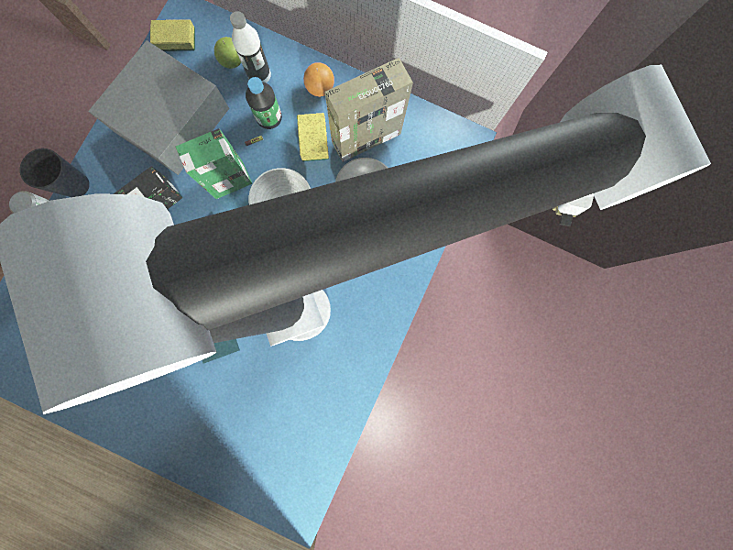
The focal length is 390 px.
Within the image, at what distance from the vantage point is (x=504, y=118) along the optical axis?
6.482 feet

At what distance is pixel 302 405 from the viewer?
0.89 m

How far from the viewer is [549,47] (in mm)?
2030

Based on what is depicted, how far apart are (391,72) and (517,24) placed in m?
1.72

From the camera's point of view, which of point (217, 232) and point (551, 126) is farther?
point (551, 126)

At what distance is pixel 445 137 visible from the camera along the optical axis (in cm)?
98.1

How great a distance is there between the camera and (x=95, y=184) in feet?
3.10

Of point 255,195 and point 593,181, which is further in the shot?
point 255,195

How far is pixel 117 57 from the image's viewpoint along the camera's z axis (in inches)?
77.29

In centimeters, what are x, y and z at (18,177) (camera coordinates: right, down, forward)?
(-165.5, -46.4, 187.7)

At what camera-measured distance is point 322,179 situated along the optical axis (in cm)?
96.0

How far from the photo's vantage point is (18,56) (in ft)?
6.40

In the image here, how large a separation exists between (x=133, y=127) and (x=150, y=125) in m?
0.04

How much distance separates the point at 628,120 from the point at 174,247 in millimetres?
431

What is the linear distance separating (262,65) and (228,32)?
17.8cm

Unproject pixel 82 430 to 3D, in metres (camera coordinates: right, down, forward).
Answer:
(-0.632, 0.345, 0.876)

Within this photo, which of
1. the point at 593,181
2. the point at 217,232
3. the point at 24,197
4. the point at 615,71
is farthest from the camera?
the point at 615,71

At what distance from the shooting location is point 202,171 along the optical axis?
80.3cm

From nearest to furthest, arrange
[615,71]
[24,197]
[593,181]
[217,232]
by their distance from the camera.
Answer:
1. [217,232]
2. [593,181]
3. [24,197]
4. [615,71]

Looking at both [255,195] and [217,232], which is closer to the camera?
[217,232]

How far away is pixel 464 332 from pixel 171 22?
1559 mm

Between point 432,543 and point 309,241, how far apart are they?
1.91 m

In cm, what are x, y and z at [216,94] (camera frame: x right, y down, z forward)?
(-34.2, -41.1, 90.1)
